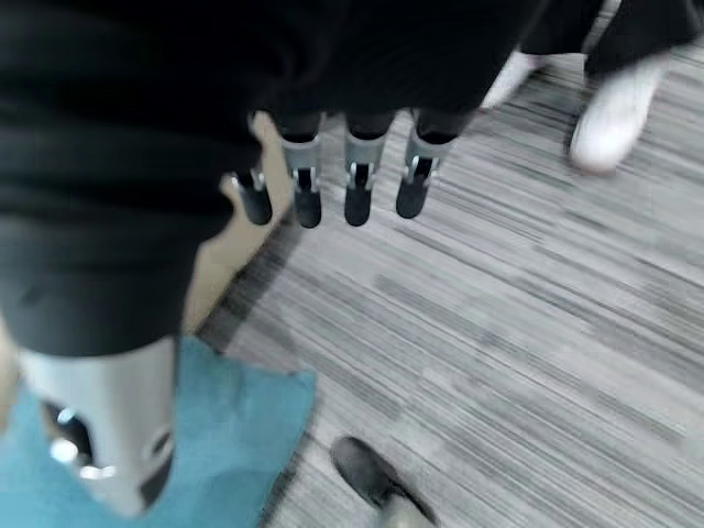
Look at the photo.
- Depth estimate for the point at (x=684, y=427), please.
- Maybe 494 millimetres.
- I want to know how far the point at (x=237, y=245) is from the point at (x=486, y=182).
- Looks like 492 millimetres.
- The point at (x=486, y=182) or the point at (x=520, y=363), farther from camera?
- I'd go with the point at (x=486, y=182).
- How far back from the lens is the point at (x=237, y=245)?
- The camera is 567 millimetres from the point at (x=237, y=245).
